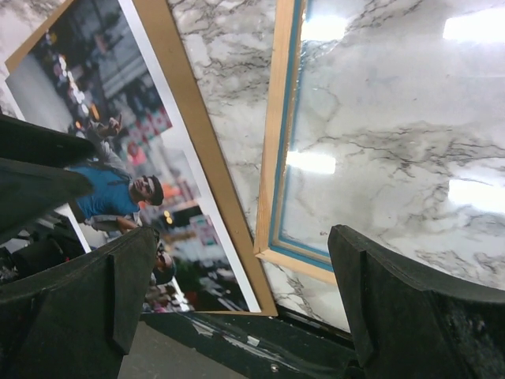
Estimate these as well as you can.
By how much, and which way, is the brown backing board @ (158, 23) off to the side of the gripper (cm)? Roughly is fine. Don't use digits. eight centimetres to the left
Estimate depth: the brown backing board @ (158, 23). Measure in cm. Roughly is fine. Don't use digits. thirty centimetres
